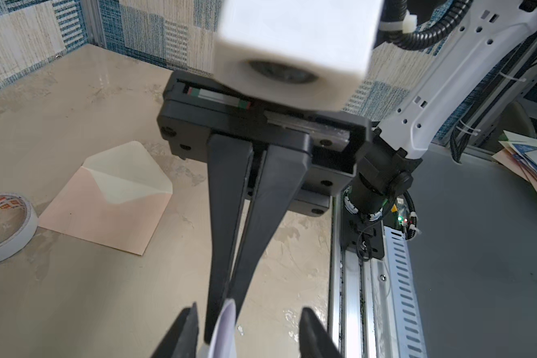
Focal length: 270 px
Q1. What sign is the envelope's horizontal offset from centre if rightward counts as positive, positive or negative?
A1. negative

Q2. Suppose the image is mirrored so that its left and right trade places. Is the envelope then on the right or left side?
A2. right

